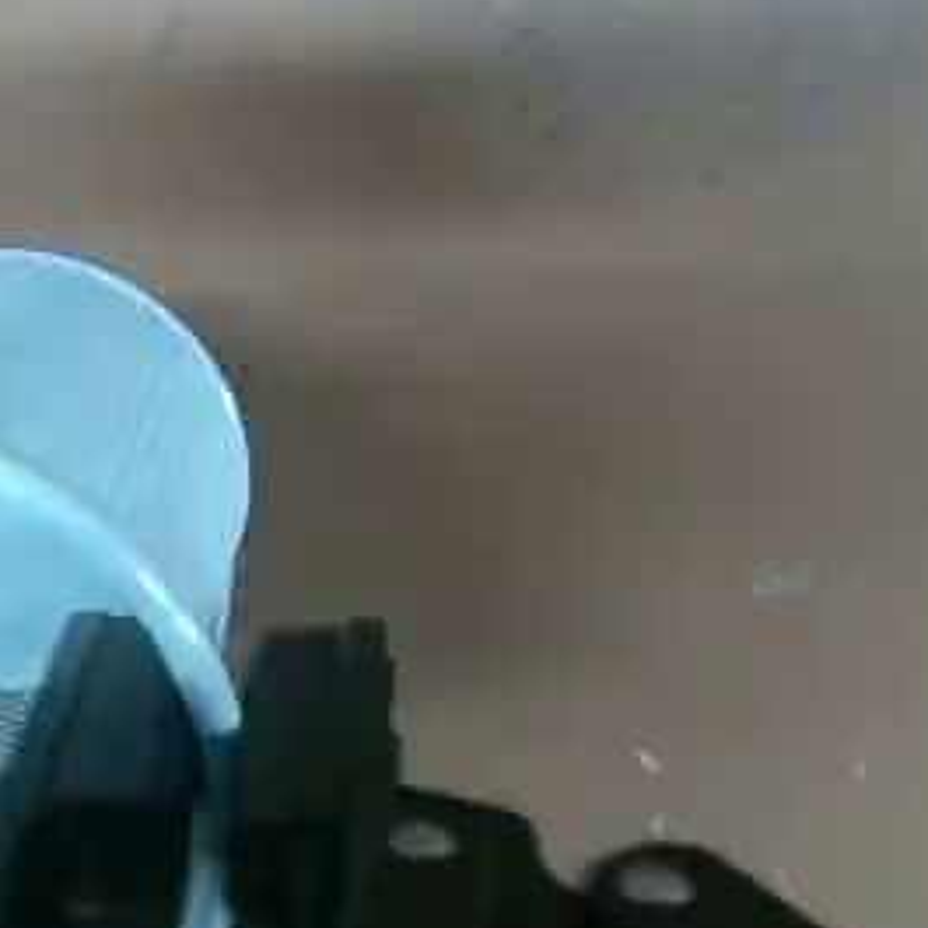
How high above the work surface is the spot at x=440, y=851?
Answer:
136 mm
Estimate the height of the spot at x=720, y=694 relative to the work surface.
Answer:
0 mm
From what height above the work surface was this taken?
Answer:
224 mm
